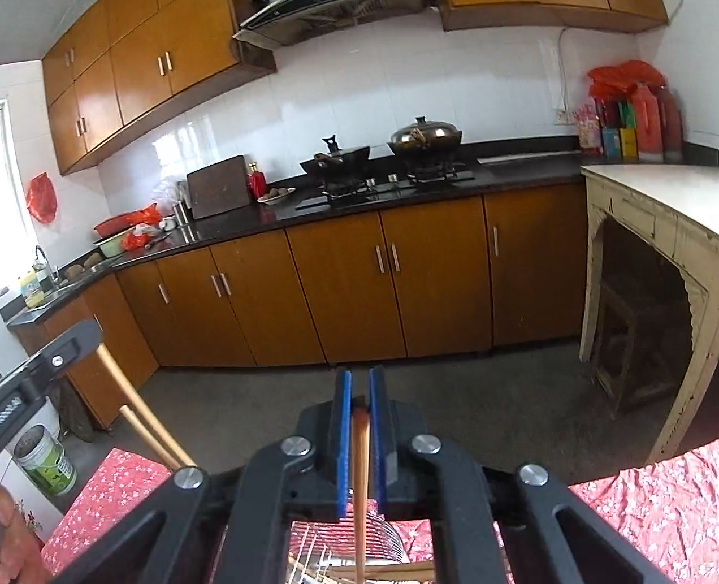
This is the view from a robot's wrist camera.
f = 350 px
1. the depth at pixel (229, 174)?
[a] 1.8 meters
[b] 0.8 meters
[c] 0.4 meters
[d] 3.9 meters
a
2. the depth at pixel (355, 95)?
[a] 2.8 meters
[b] 1.5 meters
b
3. the depth at pixel (394, 194)?
[a] 0.6 meters
[b] 0.8 meters
[c] 1.2 meters
c
4. the depth at pixel (267, 94)?
[a] 1.6 meters
[b] 0.9 meters
a
5. What's the 3D distance pixel (394, 194) to pixel (229, 174)?
[a] 1.0 meters
[b] 0.5 meters
a
